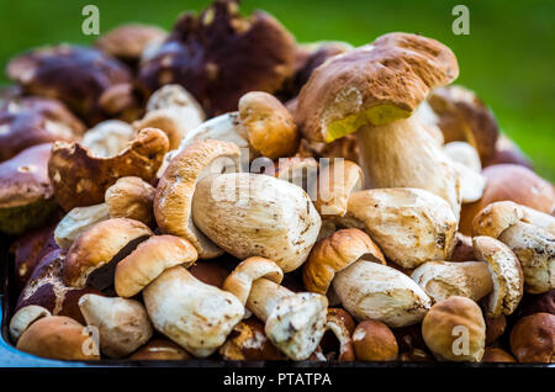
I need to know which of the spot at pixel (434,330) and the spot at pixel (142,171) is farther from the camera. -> The more distant is the spot at pixel (142,171).
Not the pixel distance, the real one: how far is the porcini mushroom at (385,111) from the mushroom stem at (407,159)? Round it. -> 5 cm
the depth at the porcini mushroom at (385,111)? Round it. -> I'd estimate 47 cm.
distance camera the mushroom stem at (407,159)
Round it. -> It's about 51 cm away.
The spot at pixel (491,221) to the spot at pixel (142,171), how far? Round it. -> That's roughly 22 cm.
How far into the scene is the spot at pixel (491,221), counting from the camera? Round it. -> Roughly 48 cm from the viewpoint.
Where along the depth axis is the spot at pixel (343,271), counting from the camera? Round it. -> Roughly 45 cm.
